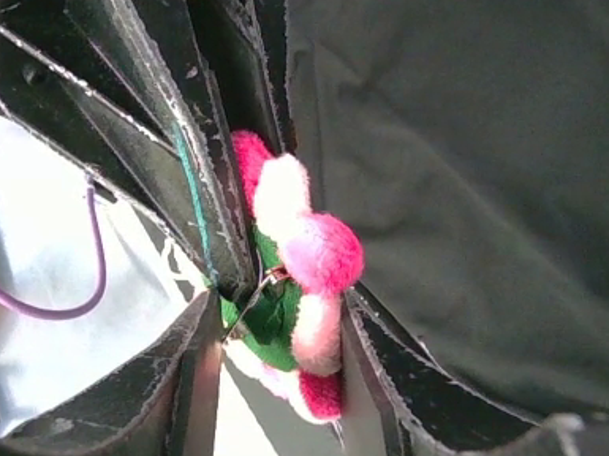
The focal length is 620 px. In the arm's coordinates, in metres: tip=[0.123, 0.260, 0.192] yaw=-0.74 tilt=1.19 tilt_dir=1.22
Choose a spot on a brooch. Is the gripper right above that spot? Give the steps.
Brooch: pixel (306, 257)
Spot straight below the gripper: (278, 304)
Offset right in the image ≈ 0.024 m
Offset up in the image ≈ 0.008 m
Image right, in the arm's axes = (cos(yaw), sin(yaw)) = (cos(-0.74), sin(-0.74)) = (0.738, -0.674)
Image up, in the arm's axes = (-sin(yaw), cos(yaw)) = (0.674, 0.738)
Move = offset right × image right + offset up × image up = 0.024 × (0.738, -0.674) + 0.008 × (0.674, 0.738) = (0.023, -0.010) m
New position = tip + move = (0.123, 0.260) + (0.023, -0.010) = (0.146, 0.250) m
Length of the move = √(0.023² + (-0.010)²) = 0.025 m
Lined up (within 0.02 m)? 0.025 ≥ 0.02, so no
